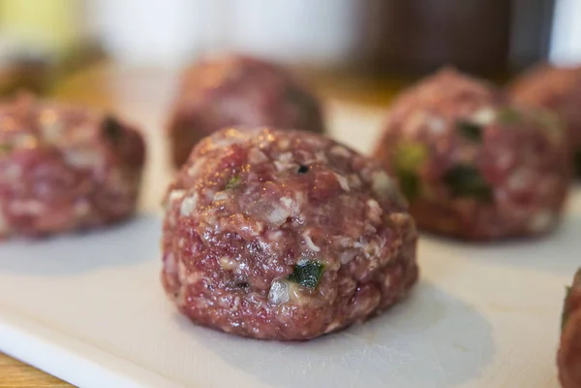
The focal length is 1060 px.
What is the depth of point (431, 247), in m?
0.239
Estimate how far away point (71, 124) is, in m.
0.241
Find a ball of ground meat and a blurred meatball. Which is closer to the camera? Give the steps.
Ball of ground meat: at (284, 235), depth ≈ 19.1 cm
Blurred meatball: at (475, 160), depth ≈ 24.0 cm
Compare the depths: 19.1 < 24.0
Closer to the camera: ball of ground meat
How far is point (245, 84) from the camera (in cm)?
27.5
